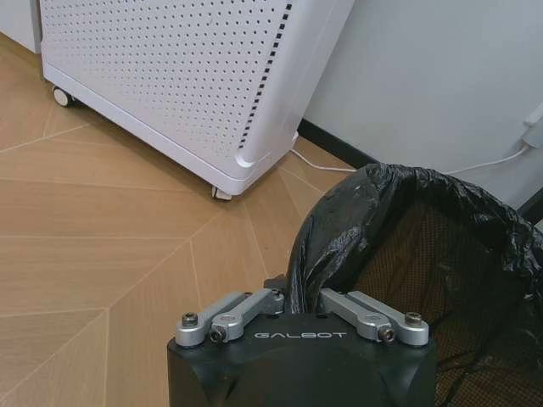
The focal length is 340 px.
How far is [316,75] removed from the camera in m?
0.743

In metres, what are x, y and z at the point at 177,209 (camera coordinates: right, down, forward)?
(-0.200, 0.002, 0.703)

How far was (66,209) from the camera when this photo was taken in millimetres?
607

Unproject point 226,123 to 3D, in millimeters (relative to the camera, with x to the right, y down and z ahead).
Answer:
(-85, -158, 619)

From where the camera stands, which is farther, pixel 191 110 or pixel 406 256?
pixel 191 110

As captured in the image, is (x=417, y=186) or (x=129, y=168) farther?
(x=129, y=168)

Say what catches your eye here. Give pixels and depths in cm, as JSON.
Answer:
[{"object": "white perforated appliance", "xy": [170, 76], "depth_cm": 62.2}]

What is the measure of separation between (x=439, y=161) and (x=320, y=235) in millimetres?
915

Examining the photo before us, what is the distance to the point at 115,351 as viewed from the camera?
46.3 centimetres

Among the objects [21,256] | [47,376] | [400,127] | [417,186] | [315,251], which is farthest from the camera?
[400,127]

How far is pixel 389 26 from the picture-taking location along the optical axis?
0.882 metres

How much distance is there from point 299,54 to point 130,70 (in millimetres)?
341

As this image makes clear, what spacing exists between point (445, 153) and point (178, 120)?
75.6 cm

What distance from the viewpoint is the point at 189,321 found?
140 millimetres

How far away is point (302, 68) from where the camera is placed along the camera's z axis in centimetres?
61.3

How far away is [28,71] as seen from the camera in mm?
864

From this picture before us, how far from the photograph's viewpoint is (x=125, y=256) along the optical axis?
578mm

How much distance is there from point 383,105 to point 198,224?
656 mm
